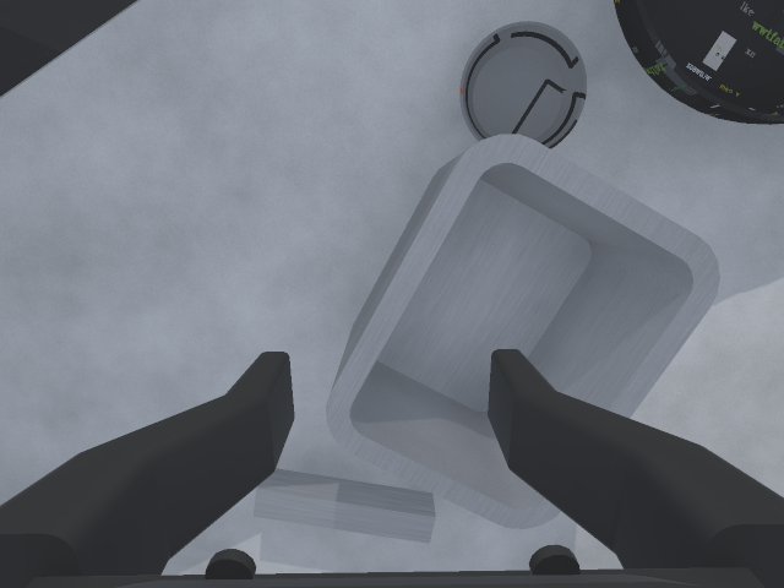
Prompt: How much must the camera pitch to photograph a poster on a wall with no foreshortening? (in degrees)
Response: 77

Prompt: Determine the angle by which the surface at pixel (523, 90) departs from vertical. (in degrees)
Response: 90

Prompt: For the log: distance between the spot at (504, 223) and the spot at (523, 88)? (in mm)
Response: 59

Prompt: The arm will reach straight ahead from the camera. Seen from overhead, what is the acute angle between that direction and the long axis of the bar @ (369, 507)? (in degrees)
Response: 82

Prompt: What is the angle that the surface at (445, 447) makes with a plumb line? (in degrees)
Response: 0

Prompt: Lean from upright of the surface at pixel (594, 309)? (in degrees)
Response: 0

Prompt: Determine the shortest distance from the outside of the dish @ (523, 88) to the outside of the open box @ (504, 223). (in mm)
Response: 4

